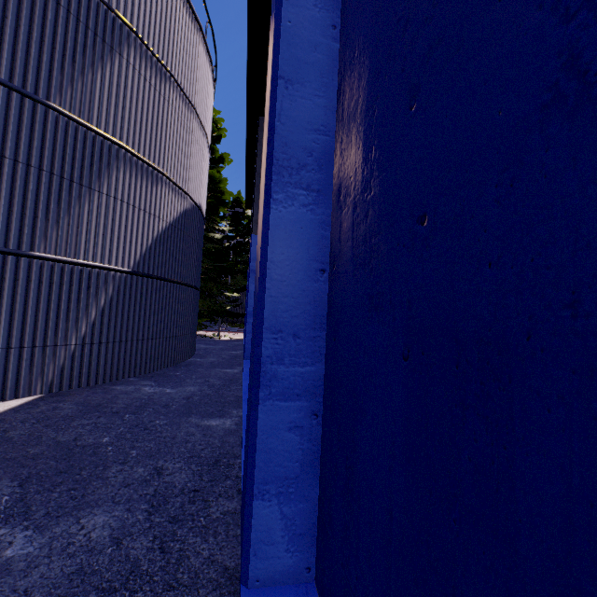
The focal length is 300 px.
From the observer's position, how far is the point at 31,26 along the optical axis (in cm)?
587

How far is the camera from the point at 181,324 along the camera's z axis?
34.2 ft

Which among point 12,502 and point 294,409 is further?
point 12,502

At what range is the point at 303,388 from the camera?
82.7 inches

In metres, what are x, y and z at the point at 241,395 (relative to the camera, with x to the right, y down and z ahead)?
(-1.31, 2.21, 6.82)

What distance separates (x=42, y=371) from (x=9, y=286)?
1787 millimetres

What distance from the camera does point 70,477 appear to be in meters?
3.22

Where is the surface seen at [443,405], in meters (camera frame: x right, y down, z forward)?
(0.42, 0.31, 0.87)

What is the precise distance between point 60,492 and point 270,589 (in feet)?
7.84

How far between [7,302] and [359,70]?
714 centimetres

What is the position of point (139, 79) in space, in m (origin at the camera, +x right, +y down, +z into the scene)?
(-4.24, -5.83, 7.95)

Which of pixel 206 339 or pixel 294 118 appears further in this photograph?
pixel 206 339

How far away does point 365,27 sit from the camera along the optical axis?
5.69 ft

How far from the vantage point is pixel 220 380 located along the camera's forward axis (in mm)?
8219

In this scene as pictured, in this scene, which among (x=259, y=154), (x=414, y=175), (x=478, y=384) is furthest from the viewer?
(x=259, y=154)

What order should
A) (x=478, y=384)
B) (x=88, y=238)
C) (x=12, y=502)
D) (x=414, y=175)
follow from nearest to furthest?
(x=478, y=384), (x=414, y=175), (x=12, y=502), (x=88, y=238)

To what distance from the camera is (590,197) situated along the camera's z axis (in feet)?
1.74

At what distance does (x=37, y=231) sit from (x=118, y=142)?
117 inches

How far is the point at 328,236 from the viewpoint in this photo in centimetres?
219

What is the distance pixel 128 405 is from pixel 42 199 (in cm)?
449

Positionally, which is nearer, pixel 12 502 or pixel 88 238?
pixel 12 502

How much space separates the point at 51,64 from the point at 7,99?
1252 millimetres

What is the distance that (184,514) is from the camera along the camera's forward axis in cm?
272
